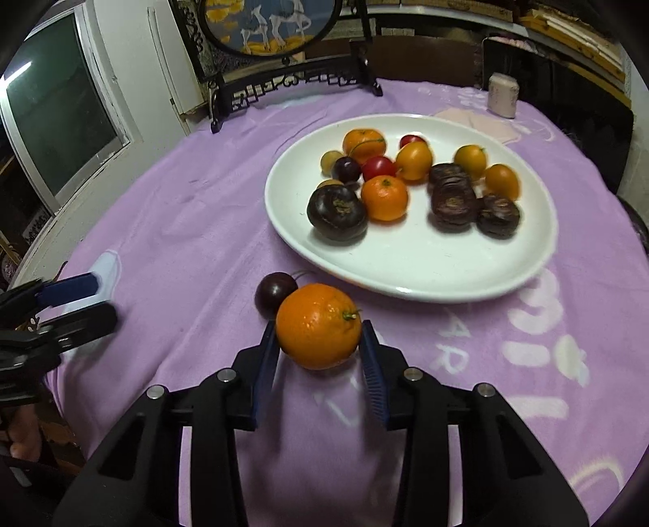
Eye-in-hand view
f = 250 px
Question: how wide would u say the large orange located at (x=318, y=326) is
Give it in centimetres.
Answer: 4

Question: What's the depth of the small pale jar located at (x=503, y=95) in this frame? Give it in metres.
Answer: 0.30

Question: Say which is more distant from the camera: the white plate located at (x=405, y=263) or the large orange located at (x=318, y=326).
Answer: white plate

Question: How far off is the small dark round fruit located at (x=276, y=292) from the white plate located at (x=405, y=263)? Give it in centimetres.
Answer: 9

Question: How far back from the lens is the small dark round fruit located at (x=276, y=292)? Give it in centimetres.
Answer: 14

